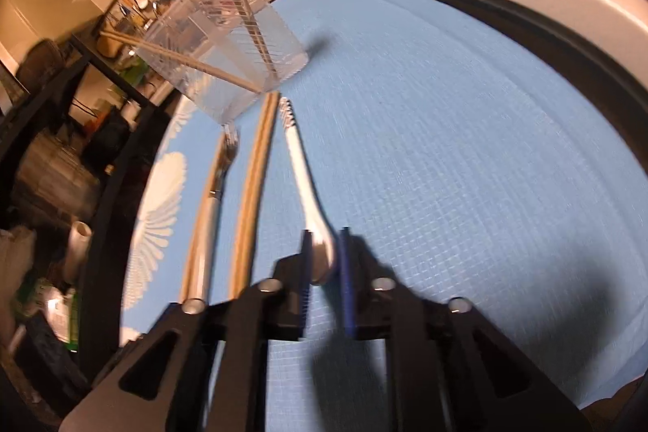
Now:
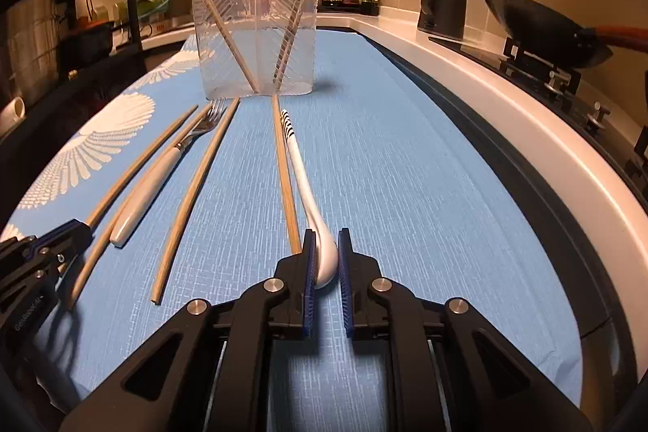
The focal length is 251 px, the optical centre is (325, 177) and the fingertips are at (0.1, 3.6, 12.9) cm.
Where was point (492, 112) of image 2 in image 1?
out of view
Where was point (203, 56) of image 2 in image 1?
[192, 96]
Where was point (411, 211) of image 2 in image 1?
[453, 159]
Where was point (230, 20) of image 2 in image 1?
[193, 51]
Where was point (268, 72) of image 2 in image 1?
[258, 69]
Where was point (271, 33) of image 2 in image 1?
[232, 38]
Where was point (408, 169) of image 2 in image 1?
[435, 103]
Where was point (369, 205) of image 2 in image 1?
[403, 173]
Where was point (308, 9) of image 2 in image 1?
out of view
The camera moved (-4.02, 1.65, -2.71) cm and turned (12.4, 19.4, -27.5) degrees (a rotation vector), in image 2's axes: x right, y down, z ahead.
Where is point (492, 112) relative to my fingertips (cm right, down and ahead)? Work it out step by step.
Match in image 1: out of view, so can't triangulate
Estimated depth ~ 22.1 cm
Right of the camera ~ 18.2 cm
Down from the camera ~ -7.1 cm
From the fingertips = (right, down, depth) - fingertips = (18.2, -7.1, 22.1) - (0.1, 3.6, 12.9) = (18.1, -10.7, 9.2) cm
Between the fingers? no
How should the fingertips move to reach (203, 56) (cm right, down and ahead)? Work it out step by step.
Match in image 1: (192, 96)
Lens distortion: too large to triangulate
Estimated depth ~ 25.6 cm
Right of the camera ~ -14.9 cm
Down from the camera ~ -14.9 cm
From the fingertips = (right, down, depth) - fingertips = (-14.9, -14.9, 25.6) - (0.1, 3.6, 12.9) = (-15.0, -18.5, 12.7) cm
Between the fingers? no
